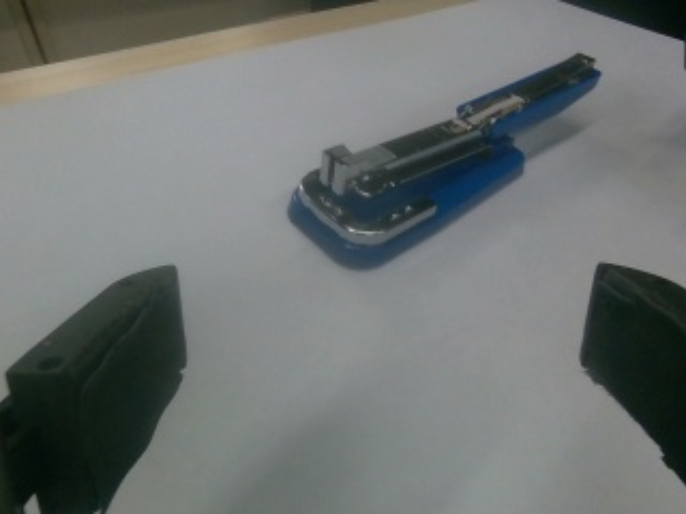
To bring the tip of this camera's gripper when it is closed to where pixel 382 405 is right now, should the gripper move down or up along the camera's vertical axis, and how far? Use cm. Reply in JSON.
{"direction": "down", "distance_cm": 4.3}

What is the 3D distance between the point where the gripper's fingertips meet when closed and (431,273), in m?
0.094

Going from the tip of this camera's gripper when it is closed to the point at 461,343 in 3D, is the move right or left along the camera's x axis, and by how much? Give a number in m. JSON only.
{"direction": "right", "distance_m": 0.037}

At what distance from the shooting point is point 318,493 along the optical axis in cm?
13.4

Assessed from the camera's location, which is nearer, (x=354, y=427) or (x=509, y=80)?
(x=354, y=427)

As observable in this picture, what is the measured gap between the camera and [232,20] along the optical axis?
150.9 cm

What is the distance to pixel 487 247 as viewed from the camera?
0.216 meters

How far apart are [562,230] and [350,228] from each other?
111 millimetres

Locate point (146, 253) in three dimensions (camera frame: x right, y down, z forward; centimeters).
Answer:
(-8.3, -0.1, 19.5)

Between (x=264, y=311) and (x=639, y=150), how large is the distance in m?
0.259

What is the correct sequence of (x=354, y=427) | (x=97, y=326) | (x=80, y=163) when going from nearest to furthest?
(x=97, y=326) → (x=354, y=427) → (x=80, y=163)

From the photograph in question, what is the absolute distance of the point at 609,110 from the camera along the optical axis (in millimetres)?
330

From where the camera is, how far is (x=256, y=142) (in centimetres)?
26.3

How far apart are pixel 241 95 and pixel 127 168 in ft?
0.327

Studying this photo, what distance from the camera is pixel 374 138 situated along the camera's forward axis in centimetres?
27.8

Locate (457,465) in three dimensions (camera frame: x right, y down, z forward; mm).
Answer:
(35, 64, 143)

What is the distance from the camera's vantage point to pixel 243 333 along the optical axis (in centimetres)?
17.0

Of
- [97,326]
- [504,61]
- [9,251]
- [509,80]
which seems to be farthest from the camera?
[504,61]

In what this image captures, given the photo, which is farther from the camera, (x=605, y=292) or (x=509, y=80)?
(x=509, y=80)

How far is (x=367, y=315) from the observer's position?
0.596 ft

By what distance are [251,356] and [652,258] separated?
0.190 meters

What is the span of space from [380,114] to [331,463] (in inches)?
8.77

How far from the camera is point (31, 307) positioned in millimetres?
170

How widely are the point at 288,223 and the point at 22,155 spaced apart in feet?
0.486

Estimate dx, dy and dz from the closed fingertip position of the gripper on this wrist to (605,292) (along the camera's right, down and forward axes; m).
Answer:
(0.040, 0.000, -0.028)

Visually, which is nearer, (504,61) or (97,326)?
(97,326)

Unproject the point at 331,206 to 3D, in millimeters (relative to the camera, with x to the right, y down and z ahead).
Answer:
(-5, -22, 200)
